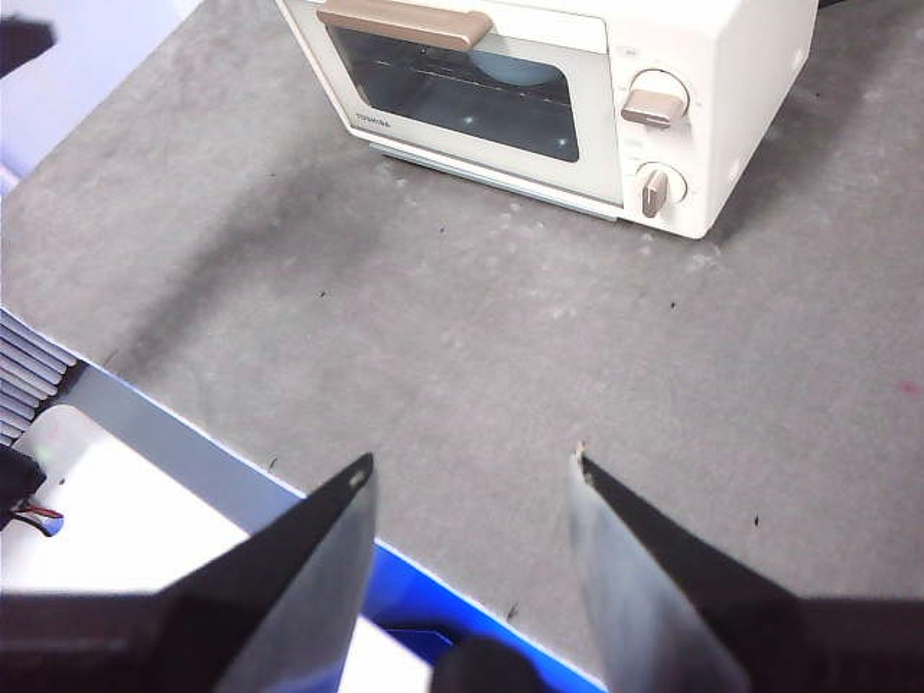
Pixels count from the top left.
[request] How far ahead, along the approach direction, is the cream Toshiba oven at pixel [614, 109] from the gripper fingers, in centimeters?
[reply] ~32.5 cm.
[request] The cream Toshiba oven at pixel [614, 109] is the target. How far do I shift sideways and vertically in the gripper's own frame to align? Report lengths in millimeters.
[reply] Right by 90 mm and up by 62 mm.
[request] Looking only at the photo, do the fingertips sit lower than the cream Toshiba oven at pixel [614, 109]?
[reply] Yes.
